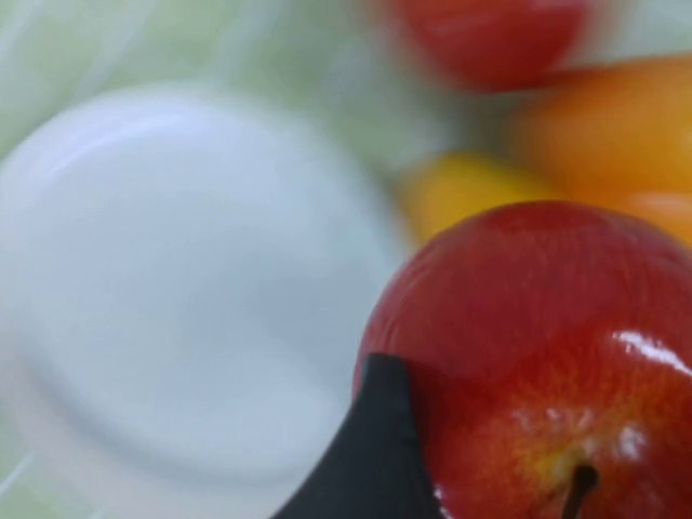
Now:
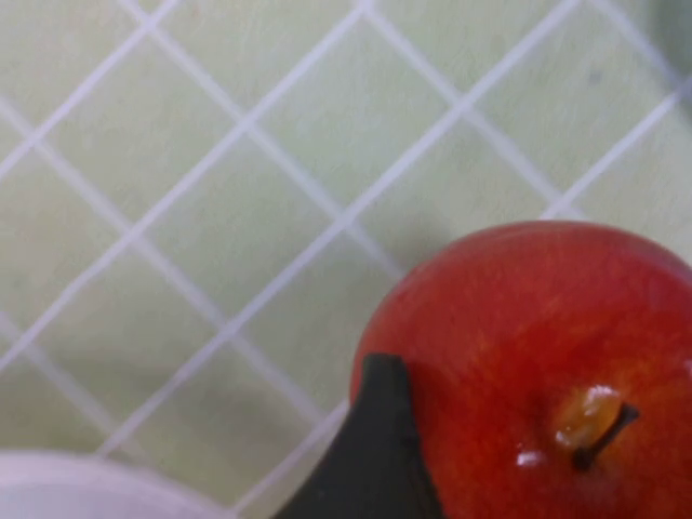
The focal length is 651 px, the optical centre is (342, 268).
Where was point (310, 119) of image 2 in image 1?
out of view
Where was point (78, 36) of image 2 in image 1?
out of view
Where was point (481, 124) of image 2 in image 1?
out of view
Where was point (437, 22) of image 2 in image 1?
out of view
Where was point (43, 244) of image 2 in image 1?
out of view
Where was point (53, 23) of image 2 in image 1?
out of view
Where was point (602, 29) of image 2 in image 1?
out of view
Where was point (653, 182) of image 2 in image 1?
out of view
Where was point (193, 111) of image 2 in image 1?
out of view
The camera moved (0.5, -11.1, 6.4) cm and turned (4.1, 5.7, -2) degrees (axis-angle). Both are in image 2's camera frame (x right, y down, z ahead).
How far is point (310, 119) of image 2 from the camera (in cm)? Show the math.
Same point in image 1: out of view, so can't triangulate
Estimated depth ≈ 20.5 cm
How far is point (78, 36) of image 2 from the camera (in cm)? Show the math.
Same point in image 1: out of view, so can't triangulate
Estimated depth ≈ 21.1 cm
